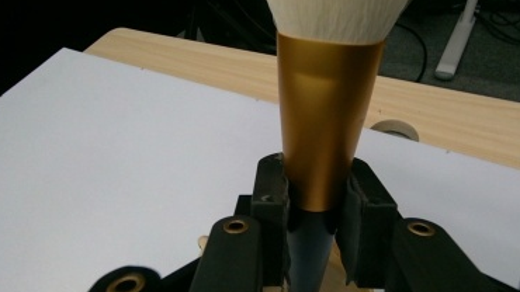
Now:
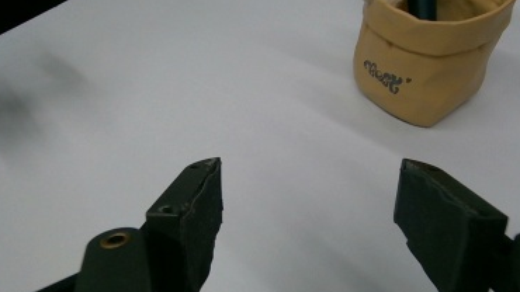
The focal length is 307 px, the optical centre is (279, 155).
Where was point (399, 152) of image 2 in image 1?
out of view
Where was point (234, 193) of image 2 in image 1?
out of view
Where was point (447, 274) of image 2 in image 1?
on the gripper
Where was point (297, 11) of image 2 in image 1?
[190, 175]
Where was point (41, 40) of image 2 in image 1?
out of view
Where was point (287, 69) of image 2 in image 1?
hidden
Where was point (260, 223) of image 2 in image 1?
out of view
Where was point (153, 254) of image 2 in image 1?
on the gripper
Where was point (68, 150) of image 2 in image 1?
out of view
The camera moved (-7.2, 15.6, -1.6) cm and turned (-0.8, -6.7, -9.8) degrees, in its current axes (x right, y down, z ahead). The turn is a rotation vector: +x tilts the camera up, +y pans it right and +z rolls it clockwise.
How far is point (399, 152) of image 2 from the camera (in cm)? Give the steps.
Same point in image 1: out of view, so can't triangulate
Depth by eye ≈ 19.6 cm
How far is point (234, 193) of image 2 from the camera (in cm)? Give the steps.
Same point in image 1: out of view, so can't triangulate
Depth by eye ≈ 20.4 cm
